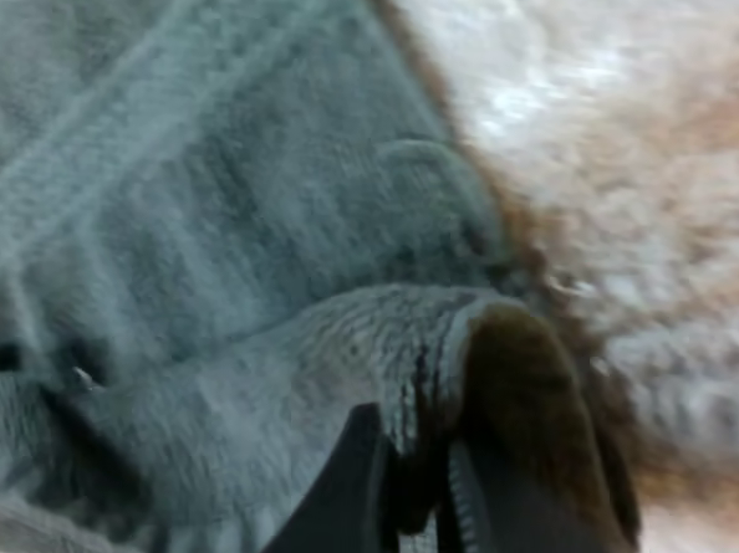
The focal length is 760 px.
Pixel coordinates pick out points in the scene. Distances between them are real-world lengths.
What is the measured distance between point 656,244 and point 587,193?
0.57 inches

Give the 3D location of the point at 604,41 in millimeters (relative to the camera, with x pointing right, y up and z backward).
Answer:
(39, 39, -127)

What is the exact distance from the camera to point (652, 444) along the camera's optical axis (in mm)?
135

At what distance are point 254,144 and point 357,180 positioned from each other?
25mm

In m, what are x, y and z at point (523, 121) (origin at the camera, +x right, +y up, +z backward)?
(0.028, 0.028, -0.137)

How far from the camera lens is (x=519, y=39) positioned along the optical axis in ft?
0.443

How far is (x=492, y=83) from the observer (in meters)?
0.139

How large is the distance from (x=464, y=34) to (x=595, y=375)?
0.220 feet

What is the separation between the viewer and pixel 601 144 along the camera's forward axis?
0.130m

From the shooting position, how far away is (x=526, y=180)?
0.454 feet

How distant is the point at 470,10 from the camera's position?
13.9 centimetres

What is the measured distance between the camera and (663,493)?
0.135 metres

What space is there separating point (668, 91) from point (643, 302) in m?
0.035

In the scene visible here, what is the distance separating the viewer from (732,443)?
0.419 ft

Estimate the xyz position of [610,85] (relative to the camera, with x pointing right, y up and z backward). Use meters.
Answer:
(0.040, 0.032, -0.127)

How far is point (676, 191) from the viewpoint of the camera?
12.5 centimetres

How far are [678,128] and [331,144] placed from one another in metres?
0.058

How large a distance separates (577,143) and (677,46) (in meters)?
0.021
